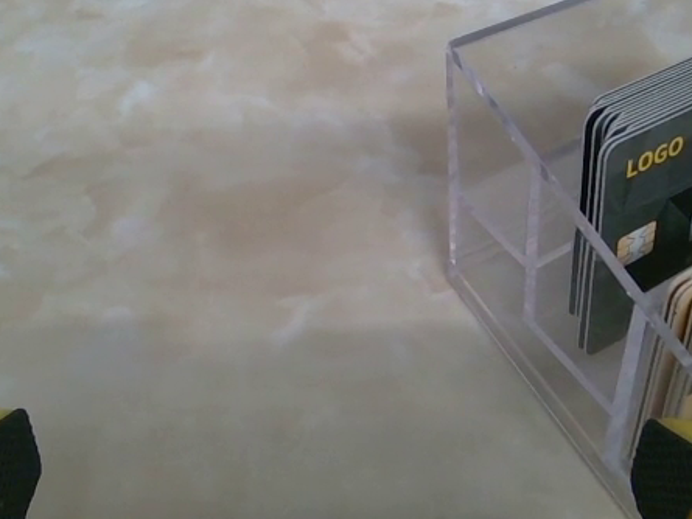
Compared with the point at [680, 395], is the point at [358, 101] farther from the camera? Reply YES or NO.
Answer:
YES.
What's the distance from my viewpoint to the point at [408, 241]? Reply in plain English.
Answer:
18.1 cm from the camera.
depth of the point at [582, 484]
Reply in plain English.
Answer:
It's about 14.6 cm away.
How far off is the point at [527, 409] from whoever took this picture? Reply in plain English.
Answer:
The camera is 15.5 cm from the point at [527, 409].
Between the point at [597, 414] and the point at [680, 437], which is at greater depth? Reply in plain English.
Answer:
That would be the point at [597, 414].
